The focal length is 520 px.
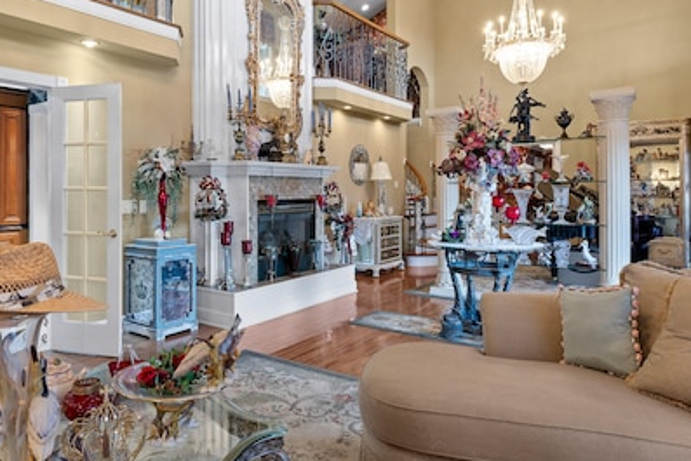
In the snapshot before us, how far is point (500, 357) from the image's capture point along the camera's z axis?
254 cm

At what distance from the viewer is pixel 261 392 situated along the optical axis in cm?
338

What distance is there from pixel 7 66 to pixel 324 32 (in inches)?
176

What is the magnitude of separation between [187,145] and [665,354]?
4.43 meters

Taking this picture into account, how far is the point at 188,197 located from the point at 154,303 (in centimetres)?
129

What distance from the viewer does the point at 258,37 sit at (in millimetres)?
5543

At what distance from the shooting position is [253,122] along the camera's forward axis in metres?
5.53

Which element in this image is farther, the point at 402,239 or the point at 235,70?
the point at 402,239

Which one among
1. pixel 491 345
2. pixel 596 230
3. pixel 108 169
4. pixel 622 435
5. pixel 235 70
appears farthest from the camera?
pixel 596 230

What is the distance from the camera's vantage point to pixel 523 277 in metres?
7.97

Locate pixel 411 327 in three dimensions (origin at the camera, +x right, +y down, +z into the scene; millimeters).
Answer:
(599, 912, 5079)

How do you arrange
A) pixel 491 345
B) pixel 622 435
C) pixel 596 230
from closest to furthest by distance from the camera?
pixel 622 435
pixel 491 345
pixel 596 230

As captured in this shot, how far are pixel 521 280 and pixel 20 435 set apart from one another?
283 inches

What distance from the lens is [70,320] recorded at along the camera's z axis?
4.14 m

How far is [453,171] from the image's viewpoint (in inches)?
190

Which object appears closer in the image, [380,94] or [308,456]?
[308,456]

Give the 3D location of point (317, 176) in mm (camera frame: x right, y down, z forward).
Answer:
(-371, -683, 6376)

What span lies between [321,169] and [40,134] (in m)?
3.17

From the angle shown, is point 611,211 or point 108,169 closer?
point 108,169

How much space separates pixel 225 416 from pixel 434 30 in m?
9.73

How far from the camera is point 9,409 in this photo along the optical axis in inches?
50.5

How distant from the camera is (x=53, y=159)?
4.08 metres

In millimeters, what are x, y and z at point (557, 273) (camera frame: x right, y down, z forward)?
(2912, 579, 7625)
